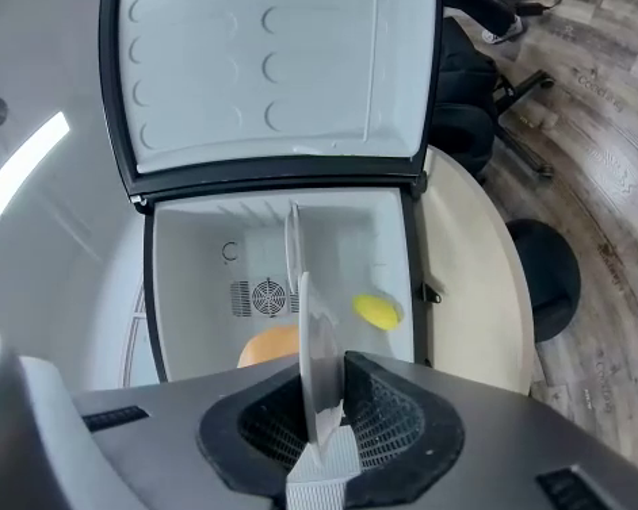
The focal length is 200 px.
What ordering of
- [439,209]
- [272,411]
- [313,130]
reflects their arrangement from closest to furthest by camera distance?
[272,411] → [313,130] → [439,209]

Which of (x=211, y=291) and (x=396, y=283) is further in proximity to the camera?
(x=211, y=291)

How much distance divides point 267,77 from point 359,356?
28.7 centimetres

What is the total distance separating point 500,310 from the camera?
0.174 meters

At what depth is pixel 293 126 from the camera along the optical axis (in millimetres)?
230

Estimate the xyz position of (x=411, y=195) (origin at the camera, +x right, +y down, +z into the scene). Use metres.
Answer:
(0.156, -0.102, 0.320)

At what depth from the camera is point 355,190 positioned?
31.2 cm

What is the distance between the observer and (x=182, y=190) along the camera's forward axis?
25.5cm

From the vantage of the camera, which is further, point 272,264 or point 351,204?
point 272,264

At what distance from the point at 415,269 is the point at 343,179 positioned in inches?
7.21

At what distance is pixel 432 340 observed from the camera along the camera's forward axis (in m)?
0.310

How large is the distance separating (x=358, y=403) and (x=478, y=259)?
0.739 ft

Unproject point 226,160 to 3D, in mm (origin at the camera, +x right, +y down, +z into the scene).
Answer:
(-120, -122, 242)

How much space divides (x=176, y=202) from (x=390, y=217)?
35.8 centimetres

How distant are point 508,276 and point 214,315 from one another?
1.810 feet

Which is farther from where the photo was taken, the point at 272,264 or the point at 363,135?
the point at 272,264

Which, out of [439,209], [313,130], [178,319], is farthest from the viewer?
[178,319]

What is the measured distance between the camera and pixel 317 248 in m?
0.506

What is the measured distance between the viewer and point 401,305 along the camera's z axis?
32.1 centimetres

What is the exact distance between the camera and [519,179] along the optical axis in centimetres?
61.6

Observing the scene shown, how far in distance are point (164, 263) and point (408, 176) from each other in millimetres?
416

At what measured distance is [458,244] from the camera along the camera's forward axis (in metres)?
0.245

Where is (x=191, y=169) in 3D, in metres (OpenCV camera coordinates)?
(-0.171, -0.113, 0.240)
